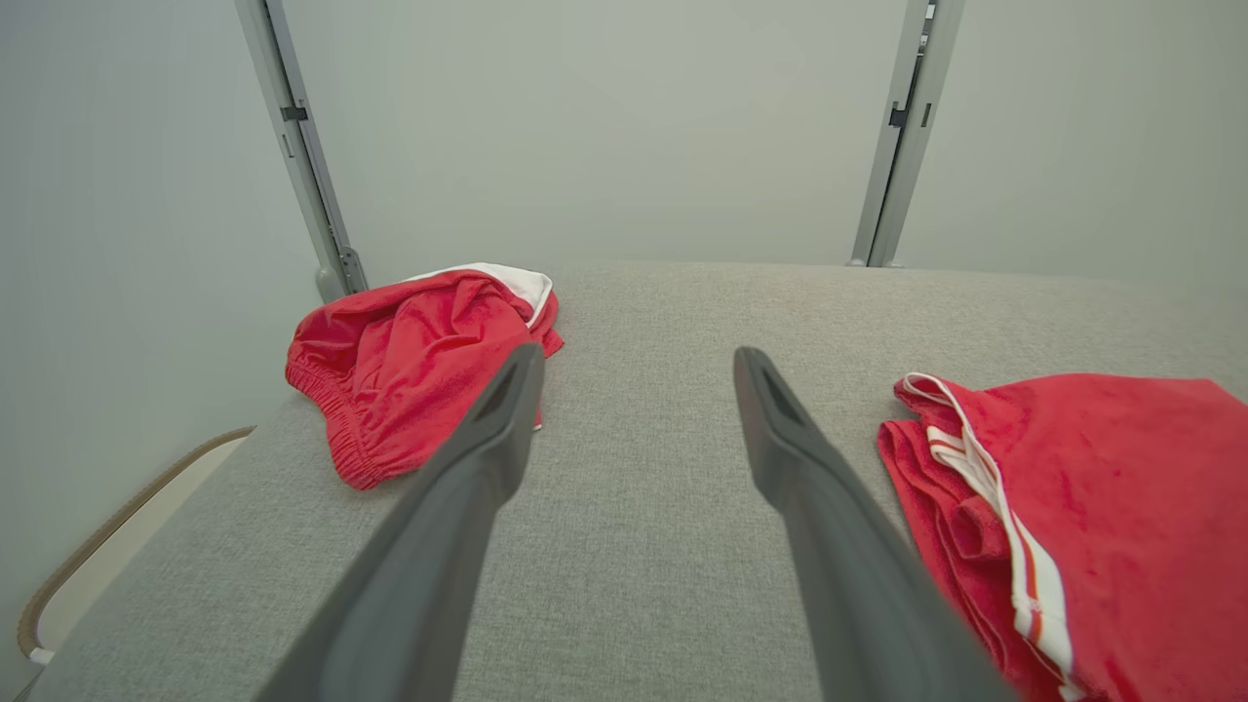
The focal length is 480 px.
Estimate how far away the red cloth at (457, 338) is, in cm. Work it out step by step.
Real span ~ 17.6 cm
Edge pixels: (324, 412), (549, 289)
Apparent span = sqrt((549 - 324)**2 + (412 - 289)**2) = 256 px
Distance = focal length * real span / apparent span = 480 * 17.6 / 256 = 33.0 cm
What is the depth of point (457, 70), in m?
0.761
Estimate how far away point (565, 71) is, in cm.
75.1
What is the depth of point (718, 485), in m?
0.253
